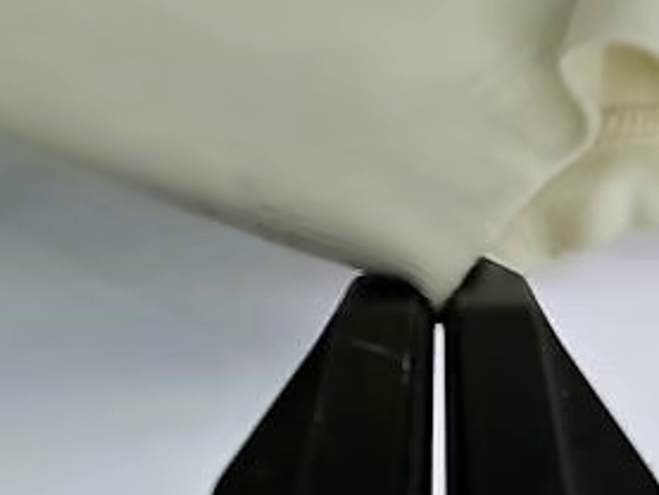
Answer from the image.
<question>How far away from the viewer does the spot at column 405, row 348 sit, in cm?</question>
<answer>7.2 centimeters</answer>
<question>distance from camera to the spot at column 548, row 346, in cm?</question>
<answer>7.1 centimeters</answer>
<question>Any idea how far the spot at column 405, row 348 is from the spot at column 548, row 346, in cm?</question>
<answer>1.5 centimeters</answer>
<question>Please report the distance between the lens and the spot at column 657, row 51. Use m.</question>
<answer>0.094 meters</answer>
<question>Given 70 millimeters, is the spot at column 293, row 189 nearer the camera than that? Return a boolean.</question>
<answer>False</answer>
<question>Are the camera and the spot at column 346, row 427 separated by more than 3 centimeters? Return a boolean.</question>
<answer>True</answer>
